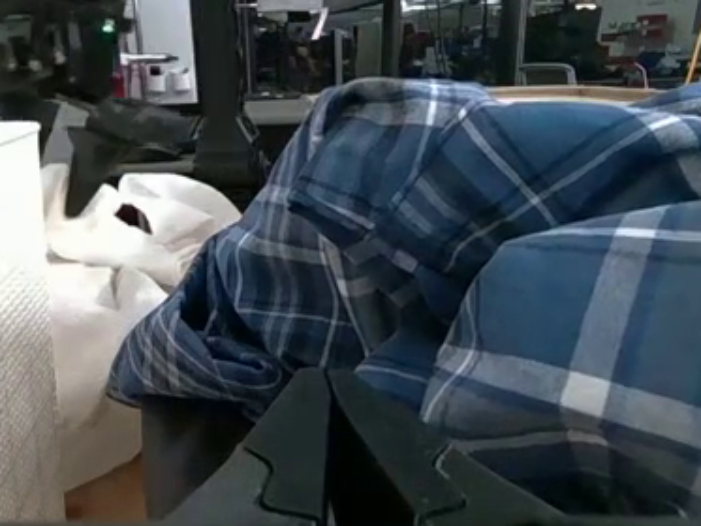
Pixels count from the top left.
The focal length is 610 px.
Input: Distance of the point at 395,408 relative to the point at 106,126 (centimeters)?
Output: Approximately 35.1 centimeters
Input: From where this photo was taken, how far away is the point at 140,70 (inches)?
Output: Approximately 95.4 inches
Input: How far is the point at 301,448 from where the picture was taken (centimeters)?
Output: Approximately 7.3 centimeters
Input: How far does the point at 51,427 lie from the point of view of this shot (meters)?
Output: Approximately 0.281 meters
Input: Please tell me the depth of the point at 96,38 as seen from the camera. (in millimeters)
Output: Approximately 392 millimeters
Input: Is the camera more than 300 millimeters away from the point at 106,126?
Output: Yes
